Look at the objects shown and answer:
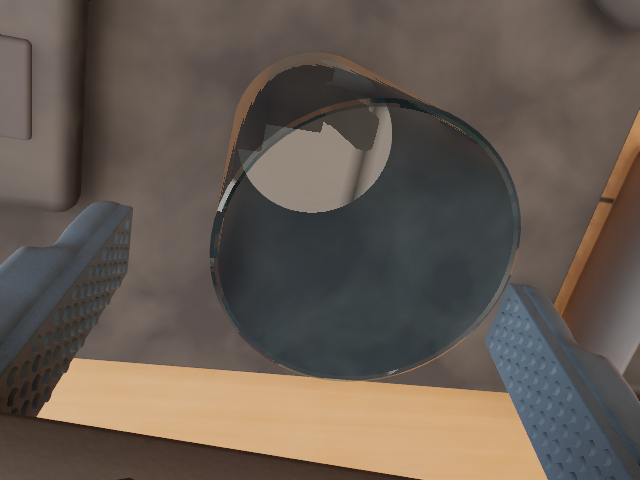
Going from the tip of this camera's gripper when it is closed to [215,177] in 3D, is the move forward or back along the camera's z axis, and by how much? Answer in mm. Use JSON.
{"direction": "forward", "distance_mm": 84}

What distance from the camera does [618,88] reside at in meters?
0.244

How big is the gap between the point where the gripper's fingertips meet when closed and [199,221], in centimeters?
10.7

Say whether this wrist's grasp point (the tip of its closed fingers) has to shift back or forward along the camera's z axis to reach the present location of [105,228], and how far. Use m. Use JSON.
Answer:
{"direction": "back", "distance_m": 0.023}

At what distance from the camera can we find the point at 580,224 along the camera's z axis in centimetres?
27.1

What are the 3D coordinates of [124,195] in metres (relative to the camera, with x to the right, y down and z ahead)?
(-0.081, -0.018, 0.235)

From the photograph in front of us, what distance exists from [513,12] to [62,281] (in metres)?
0.197

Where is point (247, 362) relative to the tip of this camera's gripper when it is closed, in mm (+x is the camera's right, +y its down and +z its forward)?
(-36, 51, 128)

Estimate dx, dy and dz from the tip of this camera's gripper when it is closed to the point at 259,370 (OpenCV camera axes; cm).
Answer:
(-3.0, 5.5, 13.1)

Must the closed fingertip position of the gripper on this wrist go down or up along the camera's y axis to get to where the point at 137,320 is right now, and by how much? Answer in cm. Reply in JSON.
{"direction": "down", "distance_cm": 2.7}

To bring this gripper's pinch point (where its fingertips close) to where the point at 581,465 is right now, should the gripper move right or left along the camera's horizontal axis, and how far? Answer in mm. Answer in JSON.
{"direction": "right", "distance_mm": 49}

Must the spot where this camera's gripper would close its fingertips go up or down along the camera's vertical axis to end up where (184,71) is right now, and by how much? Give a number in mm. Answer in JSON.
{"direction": "up", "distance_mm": 75}

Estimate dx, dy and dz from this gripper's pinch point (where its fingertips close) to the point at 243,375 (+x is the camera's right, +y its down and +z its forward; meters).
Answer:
(-0.040, 0.062, 0.146)

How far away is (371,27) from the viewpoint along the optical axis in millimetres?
219

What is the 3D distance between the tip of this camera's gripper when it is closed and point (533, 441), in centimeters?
6.5

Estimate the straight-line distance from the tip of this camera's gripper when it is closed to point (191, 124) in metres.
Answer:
0.106

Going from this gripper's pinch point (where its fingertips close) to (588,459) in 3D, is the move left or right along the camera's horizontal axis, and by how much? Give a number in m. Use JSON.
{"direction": "right", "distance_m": 0.050}

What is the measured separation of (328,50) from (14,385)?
17.2cm

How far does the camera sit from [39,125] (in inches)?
7.91

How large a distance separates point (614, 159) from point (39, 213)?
0.830ft
